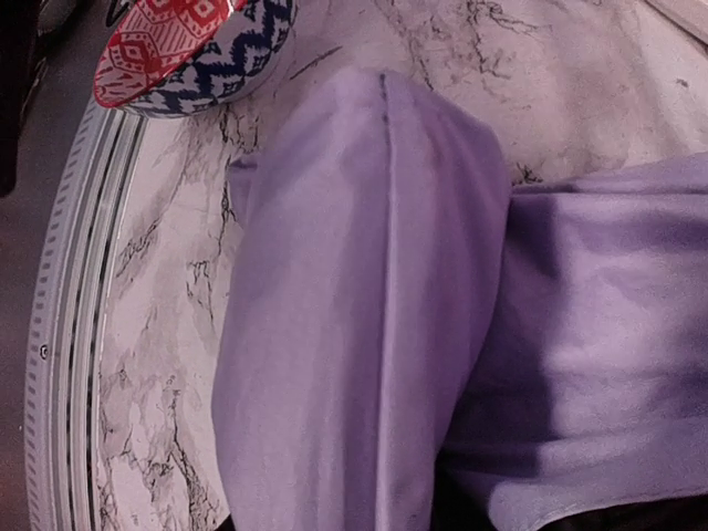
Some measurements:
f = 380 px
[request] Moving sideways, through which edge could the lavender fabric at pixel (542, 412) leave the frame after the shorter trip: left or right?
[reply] right
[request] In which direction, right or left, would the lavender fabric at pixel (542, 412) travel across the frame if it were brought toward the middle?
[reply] left
